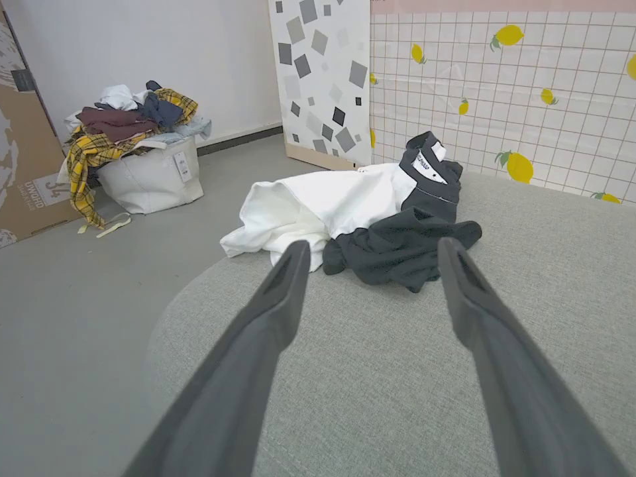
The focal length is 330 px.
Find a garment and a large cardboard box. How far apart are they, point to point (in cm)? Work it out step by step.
Garment: at (120, 123), depth ≈ 102.9 cm
Large cardboard box: at (2, 197), depth ≈ 101.5 cm
Difference in the image plane ≈ 46.6 cm
Depth difference = 102.9 - 101.5 = 1.4 cm
Straight-line distance = √(difference in the image plane² + depth difference²) = √(46.6² + 1.4²) = 46.6 cm
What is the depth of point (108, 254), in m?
0.992
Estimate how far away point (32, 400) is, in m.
0.582
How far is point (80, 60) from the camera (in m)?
1.228
